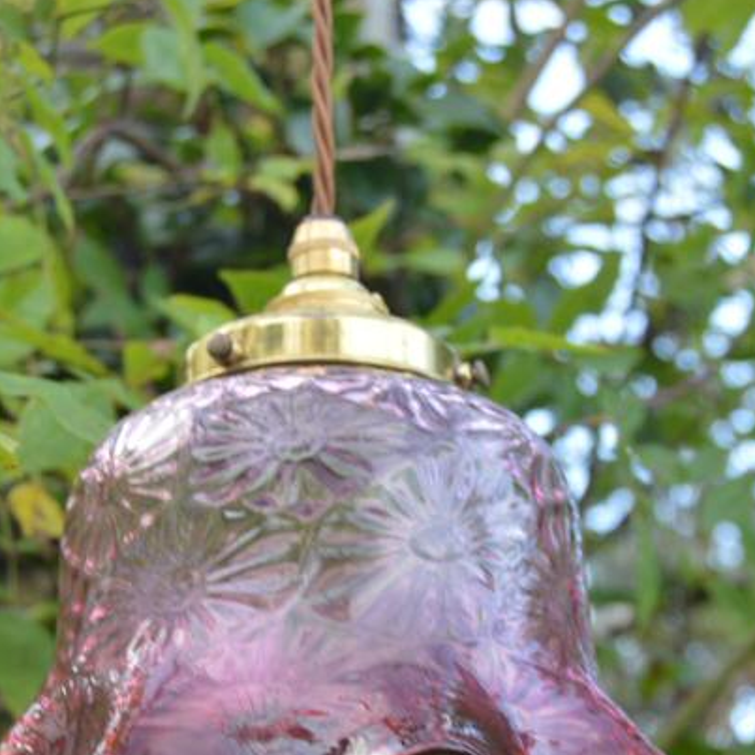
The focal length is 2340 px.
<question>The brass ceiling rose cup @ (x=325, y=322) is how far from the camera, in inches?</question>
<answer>Approx. 22.0 in.</answer>
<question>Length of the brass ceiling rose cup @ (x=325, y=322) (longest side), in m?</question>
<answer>Approx. 0.066 m.</answer>
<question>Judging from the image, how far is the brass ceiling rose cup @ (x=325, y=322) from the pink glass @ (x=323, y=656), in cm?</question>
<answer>Approx. 9.4 cm.</answer>
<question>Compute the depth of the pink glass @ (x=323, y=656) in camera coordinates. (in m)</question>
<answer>Approx. 0.509 m.</answer>
